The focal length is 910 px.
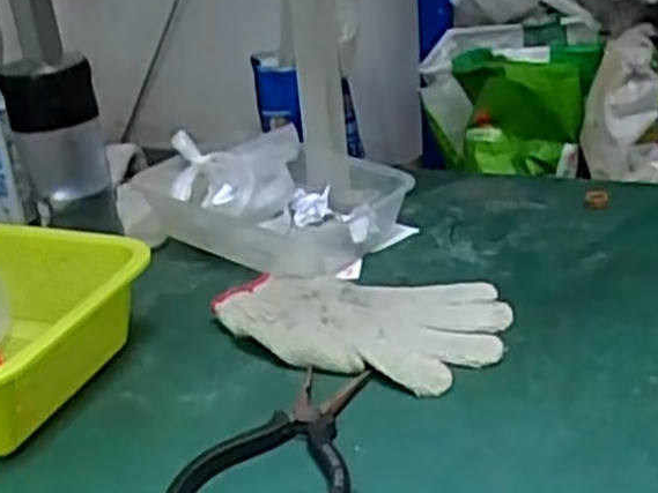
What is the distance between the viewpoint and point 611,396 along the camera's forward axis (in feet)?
1.781

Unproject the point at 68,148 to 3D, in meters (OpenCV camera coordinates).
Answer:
(-0.208, -0.079, 0.733)

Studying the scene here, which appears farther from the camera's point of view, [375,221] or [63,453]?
[375,221]

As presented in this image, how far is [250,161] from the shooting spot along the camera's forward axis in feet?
2.803

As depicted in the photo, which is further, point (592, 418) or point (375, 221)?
point (375, 221)

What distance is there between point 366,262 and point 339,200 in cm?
16.7

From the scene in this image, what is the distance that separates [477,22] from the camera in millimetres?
2111

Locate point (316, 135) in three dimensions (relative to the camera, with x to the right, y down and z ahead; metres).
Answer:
(-0.012, -0.101, 0.834)

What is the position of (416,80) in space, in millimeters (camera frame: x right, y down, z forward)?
(189, -358, 1972)

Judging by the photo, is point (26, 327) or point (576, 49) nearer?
point (26, 327)

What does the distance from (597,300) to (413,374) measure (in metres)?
0.159

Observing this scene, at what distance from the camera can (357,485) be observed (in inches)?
19.56

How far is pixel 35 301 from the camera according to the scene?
700 mm

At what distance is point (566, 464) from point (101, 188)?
446 millimetres

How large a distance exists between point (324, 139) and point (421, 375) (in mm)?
327

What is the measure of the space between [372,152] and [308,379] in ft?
6.239

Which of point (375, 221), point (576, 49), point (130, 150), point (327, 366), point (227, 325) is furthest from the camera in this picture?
point (576, 49)

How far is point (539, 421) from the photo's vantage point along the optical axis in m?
0.526

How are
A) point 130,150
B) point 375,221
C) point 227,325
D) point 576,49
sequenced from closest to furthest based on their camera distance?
point 227,325 → point 375,221 → point 130,150 → point 576,49

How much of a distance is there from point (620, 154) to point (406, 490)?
130.3 cm

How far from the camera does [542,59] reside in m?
1.835

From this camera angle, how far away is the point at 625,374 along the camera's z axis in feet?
1.839

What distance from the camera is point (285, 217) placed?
2.700ft
